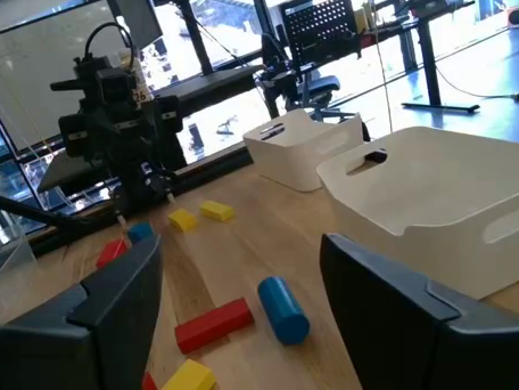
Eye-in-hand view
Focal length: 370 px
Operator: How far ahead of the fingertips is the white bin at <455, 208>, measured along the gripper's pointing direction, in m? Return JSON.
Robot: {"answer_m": 0.271}
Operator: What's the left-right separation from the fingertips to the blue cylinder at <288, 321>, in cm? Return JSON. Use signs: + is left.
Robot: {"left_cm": -5.4}
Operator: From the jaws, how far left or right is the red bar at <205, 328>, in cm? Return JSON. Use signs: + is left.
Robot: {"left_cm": 1.7}
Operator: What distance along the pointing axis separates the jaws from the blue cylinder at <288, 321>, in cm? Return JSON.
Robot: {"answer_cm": 15.5}
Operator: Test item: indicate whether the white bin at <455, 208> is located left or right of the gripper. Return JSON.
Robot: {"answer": "right"}
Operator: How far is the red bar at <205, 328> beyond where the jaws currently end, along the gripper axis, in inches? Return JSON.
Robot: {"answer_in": 7.3}
